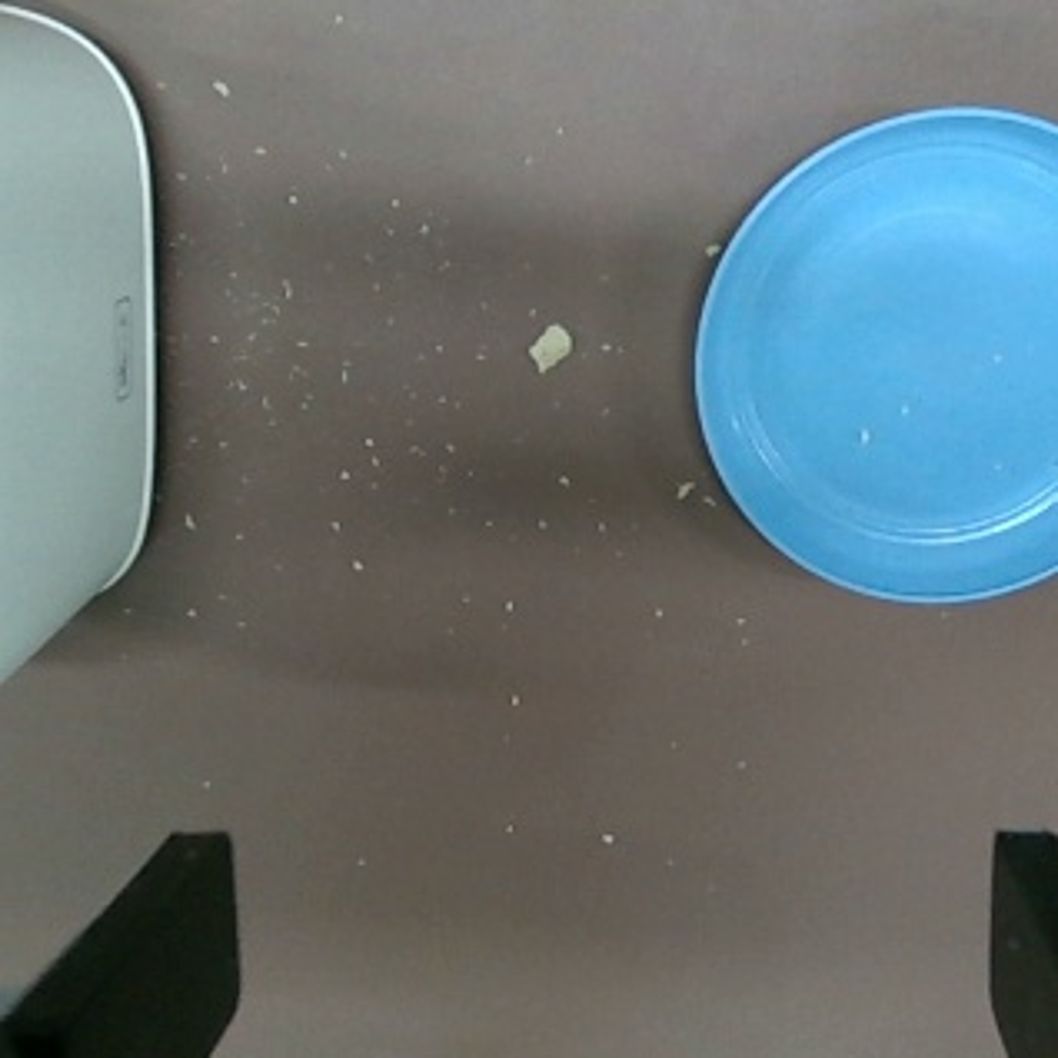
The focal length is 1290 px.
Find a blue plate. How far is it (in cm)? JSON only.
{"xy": [949, 317], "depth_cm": 51.7}
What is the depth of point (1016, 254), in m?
0.511
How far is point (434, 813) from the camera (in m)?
0.568
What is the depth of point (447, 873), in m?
0.576
